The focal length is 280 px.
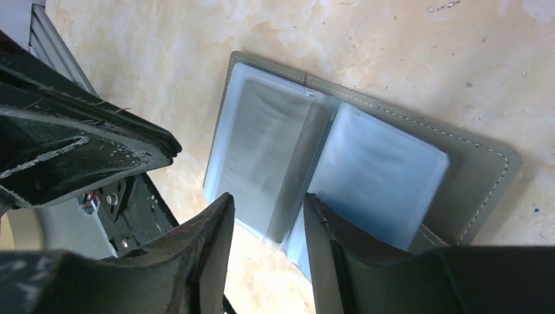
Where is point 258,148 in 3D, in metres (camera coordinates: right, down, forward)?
(-0.011, -0.006, 0.167)

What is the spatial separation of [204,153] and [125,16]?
17.8cm

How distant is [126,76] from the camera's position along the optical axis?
29.0 centimetres

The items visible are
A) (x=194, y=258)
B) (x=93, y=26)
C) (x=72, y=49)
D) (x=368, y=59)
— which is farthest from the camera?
(x=72, y=49)

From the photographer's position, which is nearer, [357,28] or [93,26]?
[357,28]

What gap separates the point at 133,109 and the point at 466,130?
28.6 cm

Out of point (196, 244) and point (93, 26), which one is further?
point (93, 26)

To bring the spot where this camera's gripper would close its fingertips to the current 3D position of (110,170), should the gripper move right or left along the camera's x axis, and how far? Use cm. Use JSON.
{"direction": "left", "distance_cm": 7.6}

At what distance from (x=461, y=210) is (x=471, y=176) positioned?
0.048ft

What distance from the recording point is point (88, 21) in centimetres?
33.9

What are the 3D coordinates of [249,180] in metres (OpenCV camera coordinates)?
(-0.017, 0.013, 0.173)

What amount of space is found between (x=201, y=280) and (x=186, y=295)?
1.2 centimetres

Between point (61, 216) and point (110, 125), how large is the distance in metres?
0.45

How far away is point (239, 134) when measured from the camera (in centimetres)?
17.4

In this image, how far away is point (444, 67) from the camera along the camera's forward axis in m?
0.12

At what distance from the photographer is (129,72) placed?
28.6cm

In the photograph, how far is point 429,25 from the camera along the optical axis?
0.12m

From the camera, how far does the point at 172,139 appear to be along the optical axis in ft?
0.42

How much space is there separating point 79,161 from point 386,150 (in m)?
0.14

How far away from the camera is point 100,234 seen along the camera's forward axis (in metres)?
0.36

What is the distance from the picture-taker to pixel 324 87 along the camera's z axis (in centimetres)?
15.2

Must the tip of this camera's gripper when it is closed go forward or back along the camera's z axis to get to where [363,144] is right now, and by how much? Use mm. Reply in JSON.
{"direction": "back", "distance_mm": 25}

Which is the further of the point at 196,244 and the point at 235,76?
the point at 235,76

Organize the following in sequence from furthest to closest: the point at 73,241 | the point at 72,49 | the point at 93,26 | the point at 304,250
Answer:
1. the point at 73,241
2. the point at 72,49
3. the point at 93,26
4. the point at 304,250

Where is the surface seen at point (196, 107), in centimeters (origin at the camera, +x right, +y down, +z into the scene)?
(-6.4, -4.0, 22.2)

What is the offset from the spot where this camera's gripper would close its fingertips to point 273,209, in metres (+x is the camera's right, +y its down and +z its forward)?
(0.001, 0.009, 0.019)

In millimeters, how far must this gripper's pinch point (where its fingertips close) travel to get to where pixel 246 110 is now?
55
